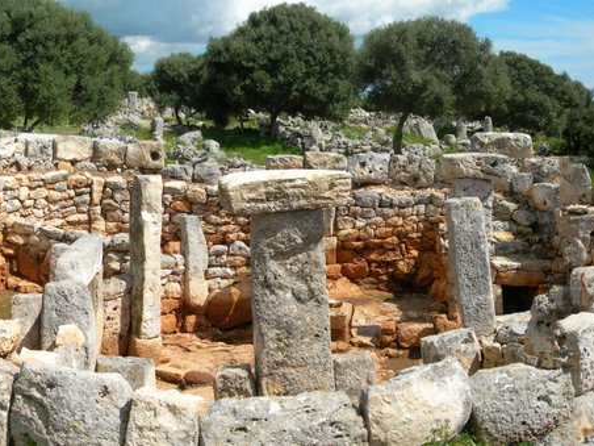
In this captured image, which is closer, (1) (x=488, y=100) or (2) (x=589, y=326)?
(2) (x=589, y=326)

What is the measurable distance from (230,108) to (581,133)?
13365 millimetres

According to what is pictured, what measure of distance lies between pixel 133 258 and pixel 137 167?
343 centimetres

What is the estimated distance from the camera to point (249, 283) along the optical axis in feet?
46.5

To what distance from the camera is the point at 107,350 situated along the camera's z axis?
1244 cm

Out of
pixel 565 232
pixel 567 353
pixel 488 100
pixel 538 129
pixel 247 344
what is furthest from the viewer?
pixel 538 129

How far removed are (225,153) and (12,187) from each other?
16673 mm

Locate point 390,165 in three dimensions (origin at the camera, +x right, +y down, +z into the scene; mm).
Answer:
(1554, -955, 16678)

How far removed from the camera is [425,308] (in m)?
15.3

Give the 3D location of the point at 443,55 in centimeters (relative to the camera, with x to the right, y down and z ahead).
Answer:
(513, -584, 3529)

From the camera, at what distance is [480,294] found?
12.4 meters

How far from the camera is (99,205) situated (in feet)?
52.2

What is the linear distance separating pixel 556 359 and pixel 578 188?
9899 mm

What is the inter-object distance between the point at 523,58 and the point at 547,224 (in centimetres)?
3755

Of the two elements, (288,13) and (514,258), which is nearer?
(514,258)

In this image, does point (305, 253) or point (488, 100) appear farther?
point (488, 100)

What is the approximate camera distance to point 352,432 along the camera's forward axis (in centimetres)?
632

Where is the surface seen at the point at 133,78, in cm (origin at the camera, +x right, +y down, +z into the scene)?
(-592, -524, 3689)

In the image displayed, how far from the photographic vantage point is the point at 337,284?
16.1 metres

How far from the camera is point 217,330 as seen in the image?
46.1ft

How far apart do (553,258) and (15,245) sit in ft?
27.8

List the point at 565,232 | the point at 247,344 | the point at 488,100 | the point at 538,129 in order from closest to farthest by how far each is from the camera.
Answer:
the point at 247,344 < the point at 565,232 < the point at 488,100 < the point at 538,129

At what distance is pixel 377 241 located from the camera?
16233mm
